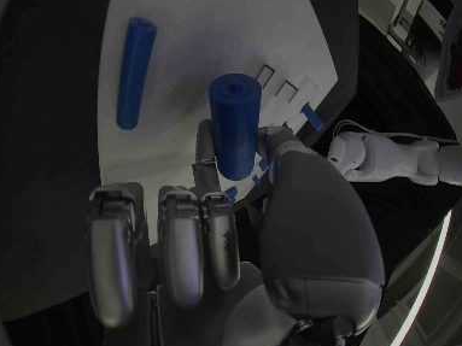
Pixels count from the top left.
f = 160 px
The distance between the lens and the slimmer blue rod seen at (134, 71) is 0.065 metres.
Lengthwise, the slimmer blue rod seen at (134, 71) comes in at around 0.051 metres.
